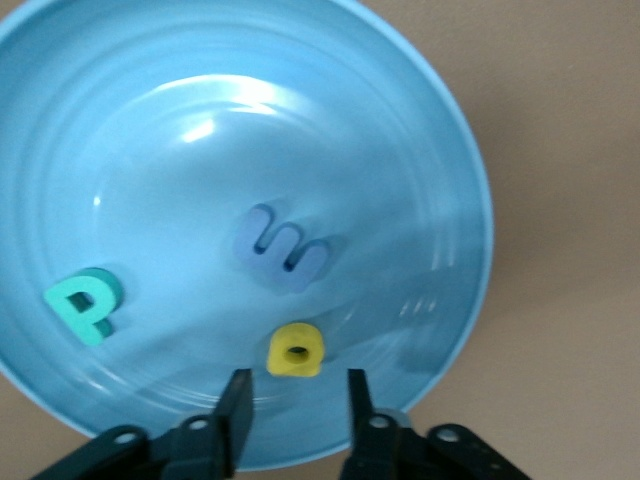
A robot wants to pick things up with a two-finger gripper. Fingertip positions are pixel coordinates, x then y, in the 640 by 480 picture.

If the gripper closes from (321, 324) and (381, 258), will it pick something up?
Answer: No

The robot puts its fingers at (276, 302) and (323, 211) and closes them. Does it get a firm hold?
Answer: Yes

